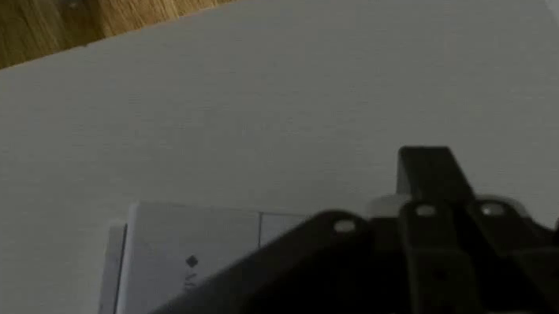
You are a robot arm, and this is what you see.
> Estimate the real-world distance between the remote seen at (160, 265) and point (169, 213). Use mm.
16
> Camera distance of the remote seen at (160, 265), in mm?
175
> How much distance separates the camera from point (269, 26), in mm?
206
